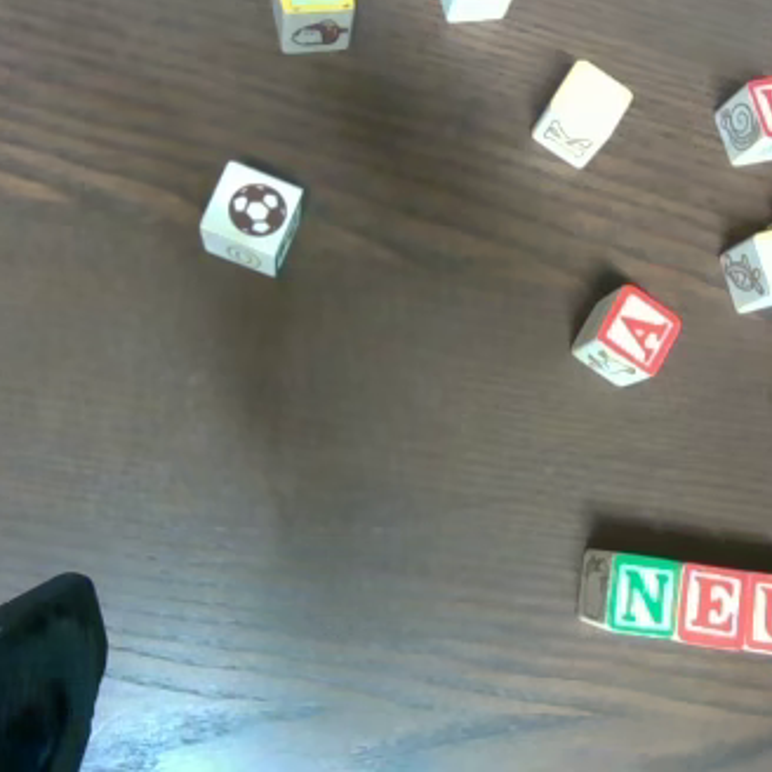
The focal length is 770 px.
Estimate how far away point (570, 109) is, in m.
0.334
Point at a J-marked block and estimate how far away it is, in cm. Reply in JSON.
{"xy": [573, 128], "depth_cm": 33.9}
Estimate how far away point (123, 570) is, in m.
0.283
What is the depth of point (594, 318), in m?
0.333
